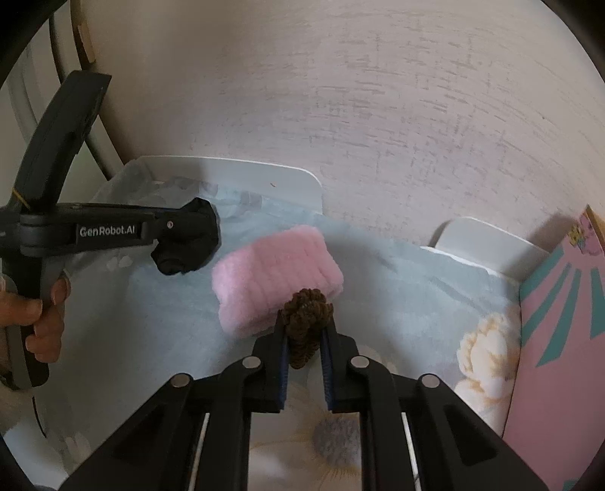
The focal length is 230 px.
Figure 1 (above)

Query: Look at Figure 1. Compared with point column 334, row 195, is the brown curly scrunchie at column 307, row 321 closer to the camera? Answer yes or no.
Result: Yes.
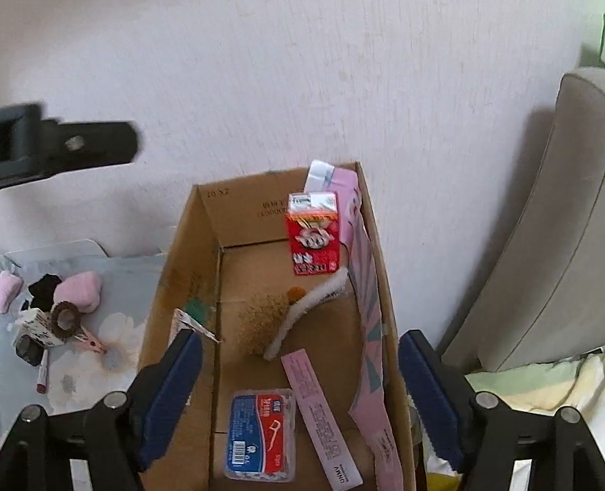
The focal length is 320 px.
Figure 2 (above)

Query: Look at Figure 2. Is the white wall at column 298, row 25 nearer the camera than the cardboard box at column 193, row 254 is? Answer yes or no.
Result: Yes.
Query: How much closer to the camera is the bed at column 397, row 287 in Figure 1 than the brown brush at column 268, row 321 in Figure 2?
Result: 11.4 cm.
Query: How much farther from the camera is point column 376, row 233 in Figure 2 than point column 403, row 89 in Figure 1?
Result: 12.4 cm.
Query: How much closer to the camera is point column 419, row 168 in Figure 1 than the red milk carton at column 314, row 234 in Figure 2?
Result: 15.0 cm.
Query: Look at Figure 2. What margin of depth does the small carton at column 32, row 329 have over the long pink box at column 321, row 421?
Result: 5.6 cm.
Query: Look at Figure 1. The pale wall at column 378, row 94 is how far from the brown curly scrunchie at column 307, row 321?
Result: 12.7 cm.
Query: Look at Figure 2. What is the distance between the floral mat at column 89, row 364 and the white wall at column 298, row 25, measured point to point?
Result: 38.2 cm.
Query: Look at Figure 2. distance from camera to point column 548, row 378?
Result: 29.1 cm.
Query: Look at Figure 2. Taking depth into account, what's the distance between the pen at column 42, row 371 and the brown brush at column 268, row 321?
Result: 29.1 cm.
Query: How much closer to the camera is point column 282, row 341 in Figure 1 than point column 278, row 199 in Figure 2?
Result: 21.4 cm.
